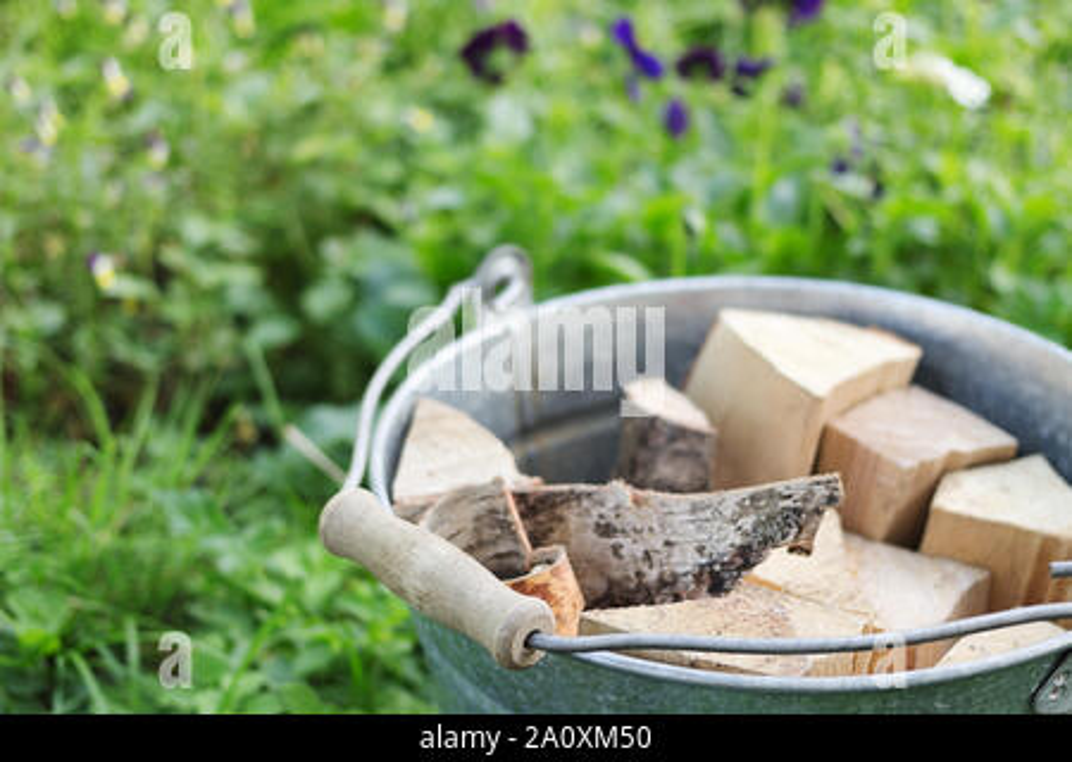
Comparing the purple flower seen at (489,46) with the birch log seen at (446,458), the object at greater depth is the purple flower.
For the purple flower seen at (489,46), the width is 43 millimetres.
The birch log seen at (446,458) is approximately 51 millimetres in width.
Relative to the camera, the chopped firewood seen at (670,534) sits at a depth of 732 millimetres.
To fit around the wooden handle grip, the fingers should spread 27 millimetres.
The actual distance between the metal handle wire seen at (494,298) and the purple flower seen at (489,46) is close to 353 millimetres.
